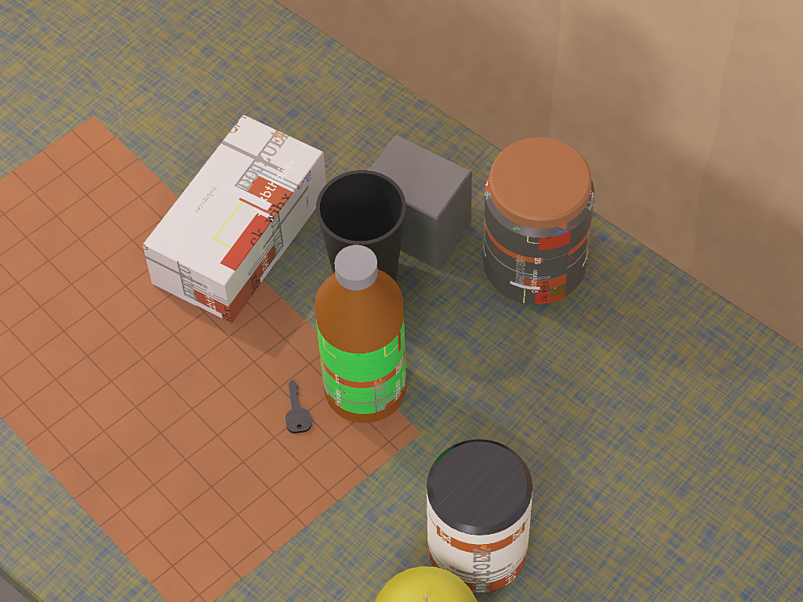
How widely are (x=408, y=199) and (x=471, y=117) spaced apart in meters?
0.49

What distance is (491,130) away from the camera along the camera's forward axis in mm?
1993

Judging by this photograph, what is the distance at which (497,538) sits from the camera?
1346 mm

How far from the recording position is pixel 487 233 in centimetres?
151.4

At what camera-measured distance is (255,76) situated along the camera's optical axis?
5.526 feet

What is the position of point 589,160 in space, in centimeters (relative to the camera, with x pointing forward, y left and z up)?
(190.2, -18.4, 13.8)

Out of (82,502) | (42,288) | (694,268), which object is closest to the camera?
(82,502)

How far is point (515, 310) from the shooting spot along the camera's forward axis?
1.55 m

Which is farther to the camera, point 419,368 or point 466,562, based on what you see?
point 419,368

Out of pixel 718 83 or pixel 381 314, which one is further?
pixel 718 83

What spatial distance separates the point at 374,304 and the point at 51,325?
0.31 meters

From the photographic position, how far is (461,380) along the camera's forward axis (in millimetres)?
1521

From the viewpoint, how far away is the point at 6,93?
5.513ft

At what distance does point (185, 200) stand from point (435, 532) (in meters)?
0.36

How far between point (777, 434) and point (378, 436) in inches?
12.06

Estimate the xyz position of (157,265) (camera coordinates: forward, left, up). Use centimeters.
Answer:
(154.0, 19.4, 2.8)

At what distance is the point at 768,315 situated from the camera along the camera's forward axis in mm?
1873
